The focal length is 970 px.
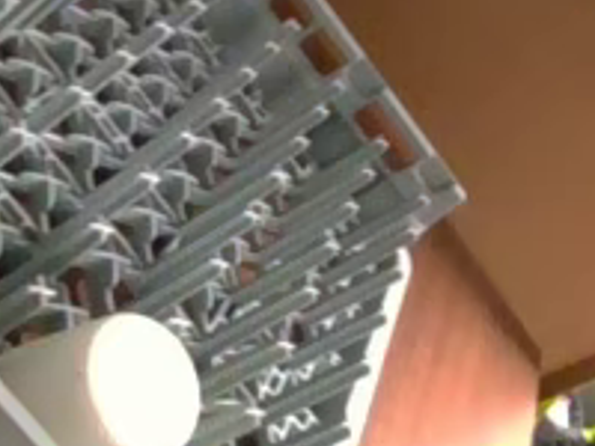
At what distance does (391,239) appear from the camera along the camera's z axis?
69.5 centimetres

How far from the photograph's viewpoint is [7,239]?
47.6cm

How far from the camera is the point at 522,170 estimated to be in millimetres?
934

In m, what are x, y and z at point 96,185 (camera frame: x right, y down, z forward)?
(-0.112, -0.021, 0.536)

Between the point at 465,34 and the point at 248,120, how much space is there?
291mm

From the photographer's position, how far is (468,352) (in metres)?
0.88

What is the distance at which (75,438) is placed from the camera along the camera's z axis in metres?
0.35

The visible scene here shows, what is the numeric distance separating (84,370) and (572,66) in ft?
2.13

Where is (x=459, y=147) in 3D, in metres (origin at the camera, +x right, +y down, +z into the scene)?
(0.158, -0.075, 0.942)

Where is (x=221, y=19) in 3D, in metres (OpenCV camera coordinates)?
(-0.058, -0.156, 0.732)

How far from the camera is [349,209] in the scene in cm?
64.9

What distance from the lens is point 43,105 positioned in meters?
0.54

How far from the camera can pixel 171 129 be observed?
23.84 inches

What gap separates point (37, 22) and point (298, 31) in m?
0.23

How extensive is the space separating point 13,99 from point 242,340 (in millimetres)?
190

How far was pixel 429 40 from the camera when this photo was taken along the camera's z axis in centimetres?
90.8
